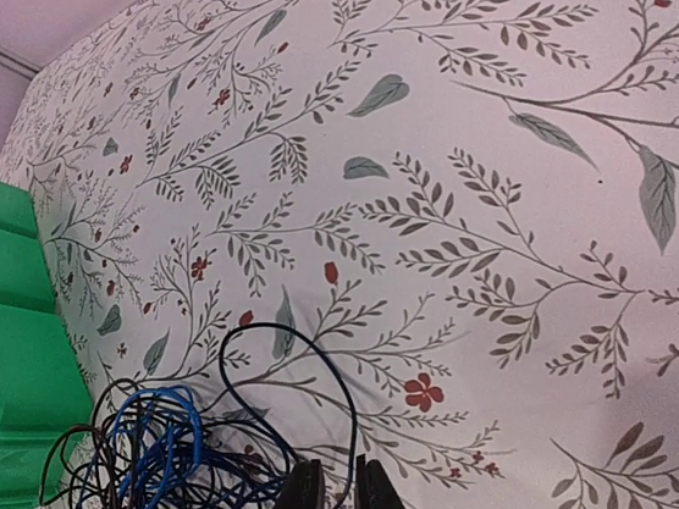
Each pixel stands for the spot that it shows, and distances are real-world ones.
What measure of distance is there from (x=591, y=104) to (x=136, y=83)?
1.171 ft

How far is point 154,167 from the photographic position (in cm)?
27.0

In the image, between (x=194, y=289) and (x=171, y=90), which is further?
(x=171, y=90)

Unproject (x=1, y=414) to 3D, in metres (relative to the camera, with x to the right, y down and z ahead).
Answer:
(-0.201, 0.094, 0.178)

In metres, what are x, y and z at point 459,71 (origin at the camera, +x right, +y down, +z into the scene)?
(0.054, -0.082, 0.170)

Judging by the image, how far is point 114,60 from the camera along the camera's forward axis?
0.38m

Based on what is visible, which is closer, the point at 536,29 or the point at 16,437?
the point at 536,29

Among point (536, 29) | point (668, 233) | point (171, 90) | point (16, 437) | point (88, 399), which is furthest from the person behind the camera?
point (171, 90)

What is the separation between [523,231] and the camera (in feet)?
0.47

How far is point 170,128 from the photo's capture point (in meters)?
0.27

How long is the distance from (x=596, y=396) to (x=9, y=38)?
969 mm

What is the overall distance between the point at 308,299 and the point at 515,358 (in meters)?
0.09

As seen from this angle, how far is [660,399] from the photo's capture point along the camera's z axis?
10.3 cm

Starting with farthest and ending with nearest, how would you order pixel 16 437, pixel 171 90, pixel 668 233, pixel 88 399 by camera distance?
pixel 171 90
pixel 88 399
pixel 16 437
pixel 668 233

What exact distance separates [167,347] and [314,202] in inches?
4.64

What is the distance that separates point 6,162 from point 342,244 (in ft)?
2.38

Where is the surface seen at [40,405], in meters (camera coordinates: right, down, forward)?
(-0.195, 0.098, 0.211)

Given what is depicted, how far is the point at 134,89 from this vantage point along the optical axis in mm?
326

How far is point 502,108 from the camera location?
156 millimetres

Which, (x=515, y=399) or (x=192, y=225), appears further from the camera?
(x=192, y=225)

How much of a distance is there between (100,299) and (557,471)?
0.29 meters

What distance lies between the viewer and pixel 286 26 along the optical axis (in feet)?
0.78

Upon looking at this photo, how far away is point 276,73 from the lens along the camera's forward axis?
229mm
